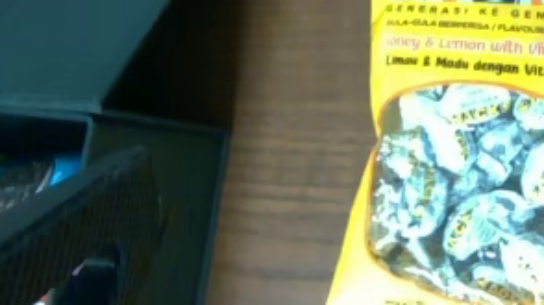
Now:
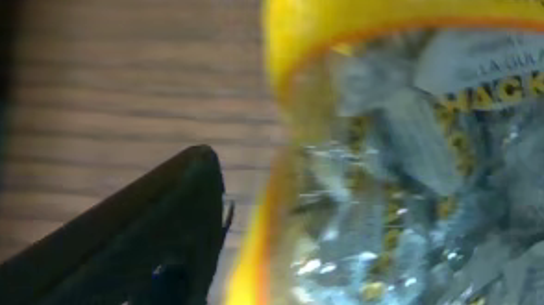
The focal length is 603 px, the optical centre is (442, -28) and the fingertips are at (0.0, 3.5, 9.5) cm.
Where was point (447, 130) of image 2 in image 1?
[454, 134]
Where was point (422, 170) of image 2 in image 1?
[444, 156]
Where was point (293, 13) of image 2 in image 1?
[383, 79]
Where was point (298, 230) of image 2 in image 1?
[384, 186]
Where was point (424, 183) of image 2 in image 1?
[444, 163]
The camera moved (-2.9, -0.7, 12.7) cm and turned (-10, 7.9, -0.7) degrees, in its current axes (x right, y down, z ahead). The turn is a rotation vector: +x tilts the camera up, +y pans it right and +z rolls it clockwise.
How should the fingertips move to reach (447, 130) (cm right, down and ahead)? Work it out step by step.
Same point in image 1: (454, 134)
Lens distortion: small
Without the rotation = (454, 134) rotated by (10, -7.9, 0.7) degrees = (370, 25)
Shift in y = 25 − 130 = -105 px
Pixels from centre = 25 − (-28) = 53 px
Depth = (focal length × move down − pixels from centre × move ahead) / shift = (603 × (-0.7) − 53 × 12.7) / (-105) = (-422.1 − 673.1) / (-105) = -1095.2 / (-105) = 10.4 cm
Right of the camera = (x − centre x) × depth / focal length = (447 − 442) × 10.4 / 603 = 0.1 cm
Down from the camera = (y − centre y) × depth / focal length = (130 − (-28)) × 10.4 / 603 = 2.7 cm
Offset = (right, down, depth) − fingertips = (0.1, 2.7, 10.4) − (0.0, 3.5, 9.5) = (0.1, -0.8, 0.9) cm
Between the fingers? maybe
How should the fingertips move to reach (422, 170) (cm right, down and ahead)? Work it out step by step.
Same point in image 1: (444, 156)
Lens distortion: small
Without the rotation = (444, 156) rotated by (10, -7.9, 0.7) degrees = (360, 46)
Shift in y = 46 − 170 = -124 px
Pixels from centre = 46 − (-28) = 74 px
Depth = (focal length × move down − pixels from centre × move ahead) / shift = (603 × (-0.7) − 74 × 12.7) / (-124) = (-422.1 − 939.8) / (-124) = -1361.9 / (-124) = 11.0 cm
Right of the camera = (x − centre x) × depth / focal length = (422 − 442) × 11.0 / 603 = -0.4 cm
Down from the camera = (y − centre y) × depth / focal length = (170 − (-28)) × 11.0 / 603 = 3.6 cm
Offset = (right, down, depth) − fingertips = (-0.4, 3.6, 11.0) − (0.0, 3.5, 9.5) = (-0.4, 0.1, 1.5) cm
Between the fingers? maybe
